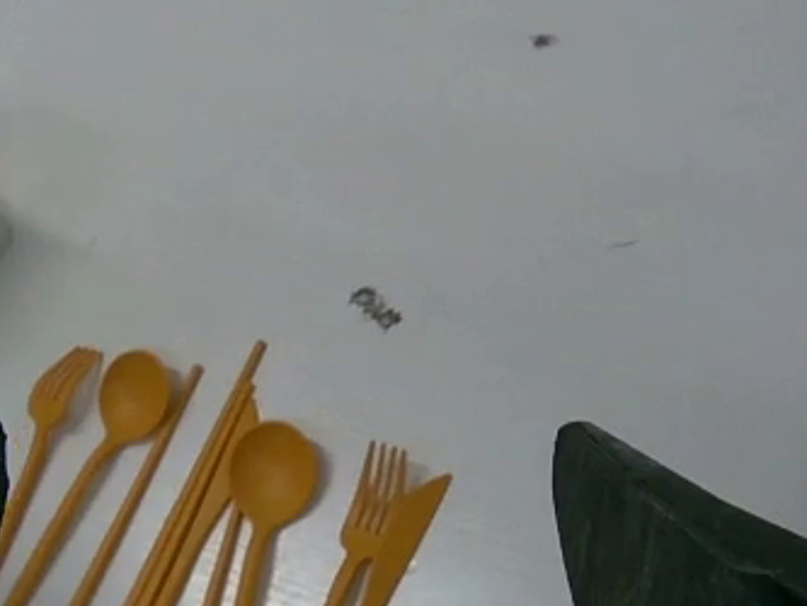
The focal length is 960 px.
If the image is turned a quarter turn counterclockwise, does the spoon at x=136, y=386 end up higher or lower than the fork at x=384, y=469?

lower

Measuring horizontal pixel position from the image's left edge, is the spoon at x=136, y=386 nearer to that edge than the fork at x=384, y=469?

yes

